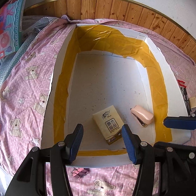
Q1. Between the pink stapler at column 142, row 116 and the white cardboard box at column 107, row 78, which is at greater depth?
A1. the white cardboard box

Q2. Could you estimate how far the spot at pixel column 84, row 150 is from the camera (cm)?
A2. 18.2 centimeters

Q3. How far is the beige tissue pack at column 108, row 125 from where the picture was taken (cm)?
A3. 18.7 centimeters

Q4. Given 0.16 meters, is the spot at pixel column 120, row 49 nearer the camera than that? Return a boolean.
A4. false

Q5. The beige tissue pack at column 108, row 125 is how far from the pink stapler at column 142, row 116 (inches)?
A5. 3.2 inches

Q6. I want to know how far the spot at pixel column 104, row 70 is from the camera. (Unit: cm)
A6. 28.2 centimeters

